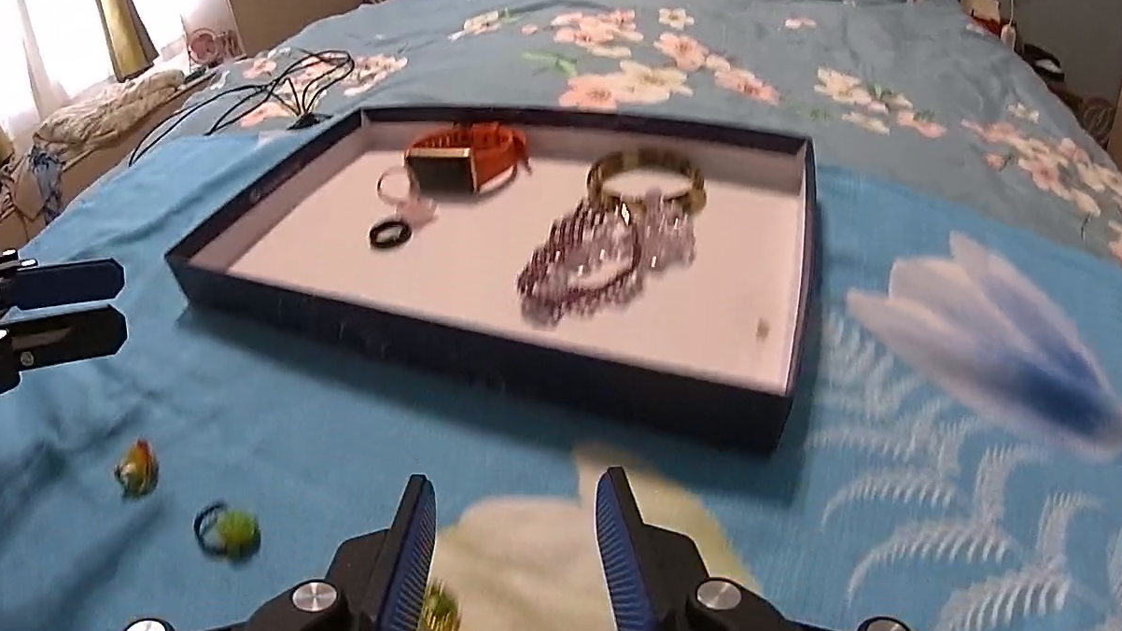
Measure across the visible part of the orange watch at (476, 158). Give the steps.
Actual span: about 7.1 cm
Edge pixels: (405, 164), (526, 154)
Span in the image = sqrt((526 - 405)^2 + (164 - 154)^2) = 121 px
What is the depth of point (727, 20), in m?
0.80
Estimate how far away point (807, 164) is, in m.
0.26
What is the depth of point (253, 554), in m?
0.17
